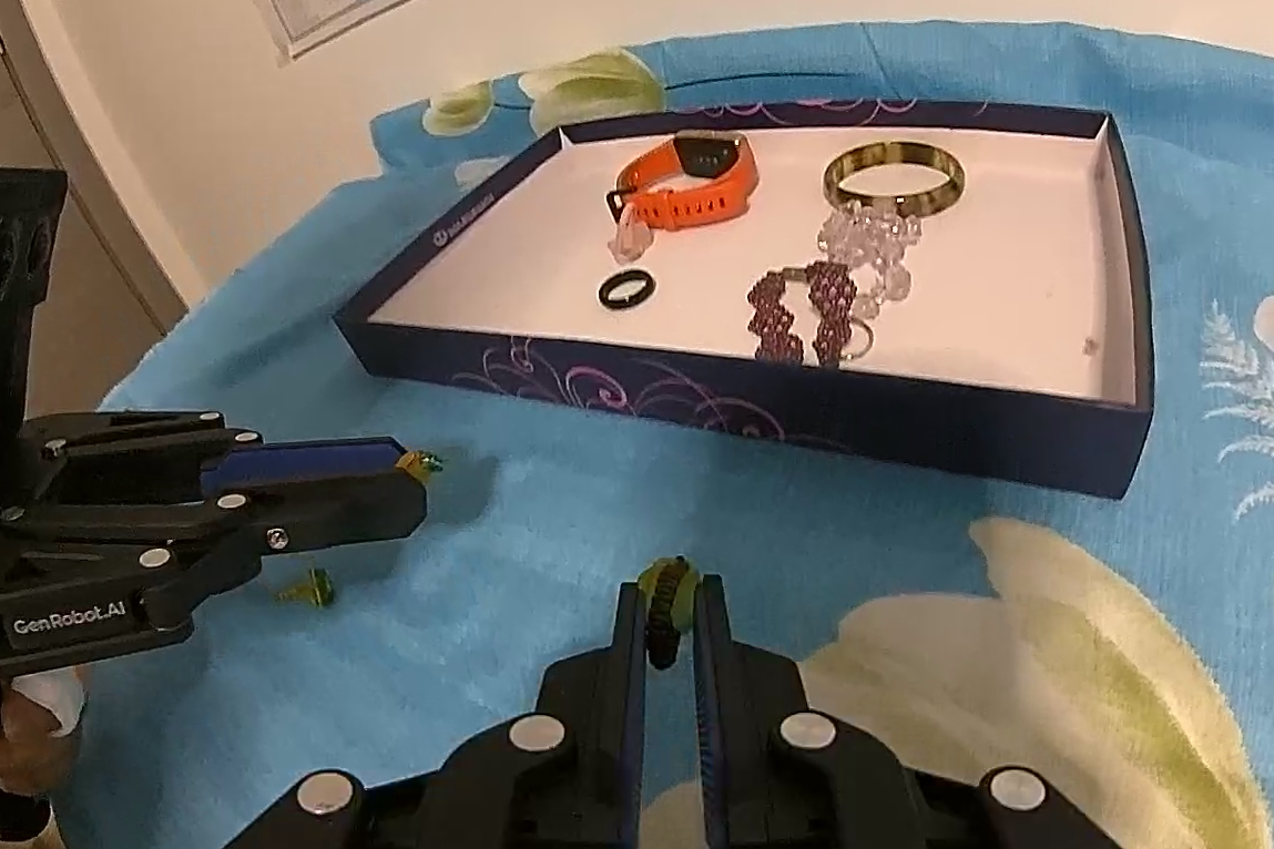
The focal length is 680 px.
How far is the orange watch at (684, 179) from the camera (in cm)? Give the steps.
Real size ≈ 6.7 cm
Edges: (608, 193), (755, 168)
Size in the image = √((755 - 608)² + (193 - 168)²) = 149 px
Depth = focal length · real size / size in the image = 680 · 6.7 / 149 = 30.6 cm
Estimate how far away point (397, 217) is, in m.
0.424
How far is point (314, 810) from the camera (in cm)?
6.2
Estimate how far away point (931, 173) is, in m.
0.273
